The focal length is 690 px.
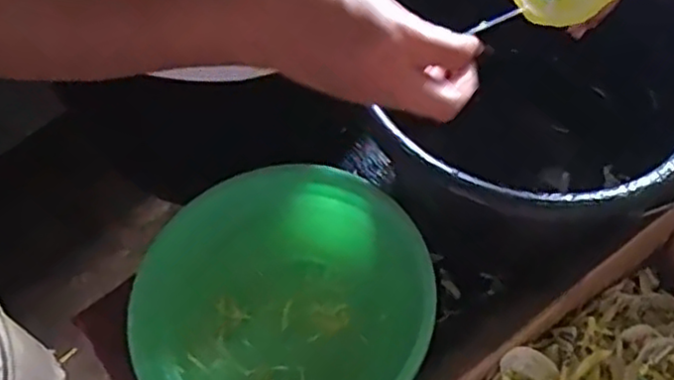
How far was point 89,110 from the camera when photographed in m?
1.385

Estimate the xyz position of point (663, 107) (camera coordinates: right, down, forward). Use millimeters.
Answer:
(293, -73, 580)

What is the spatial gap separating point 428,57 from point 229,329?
0.328 m

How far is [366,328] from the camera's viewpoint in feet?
1.923

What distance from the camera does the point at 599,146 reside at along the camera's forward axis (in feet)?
2.032

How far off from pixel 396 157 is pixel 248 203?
144 mm

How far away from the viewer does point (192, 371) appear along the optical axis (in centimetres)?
57.2

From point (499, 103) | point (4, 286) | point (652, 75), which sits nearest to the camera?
point (652, 75)

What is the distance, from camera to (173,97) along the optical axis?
55.35 inches

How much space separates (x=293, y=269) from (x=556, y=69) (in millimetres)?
305

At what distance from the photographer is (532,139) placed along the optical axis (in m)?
0.649

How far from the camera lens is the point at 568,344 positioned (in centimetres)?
53.8

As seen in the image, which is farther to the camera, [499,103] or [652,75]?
[499,103]

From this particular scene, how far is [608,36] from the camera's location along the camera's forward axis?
0.596 metres

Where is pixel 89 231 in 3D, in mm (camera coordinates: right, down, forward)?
(-474, 77, 1439)

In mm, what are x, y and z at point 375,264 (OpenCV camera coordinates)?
(35, 63, 601)

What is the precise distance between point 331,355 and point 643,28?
39.5 cm

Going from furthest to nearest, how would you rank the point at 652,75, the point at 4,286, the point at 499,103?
the point at 4,286, the point at 499,103, the point at 652,75

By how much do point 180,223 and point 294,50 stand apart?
0.269 meters

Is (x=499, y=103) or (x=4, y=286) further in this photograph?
(x=4, y=286)

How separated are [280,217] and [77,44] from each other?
21.7cm

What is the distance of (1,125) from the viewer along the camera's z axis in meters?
1.317
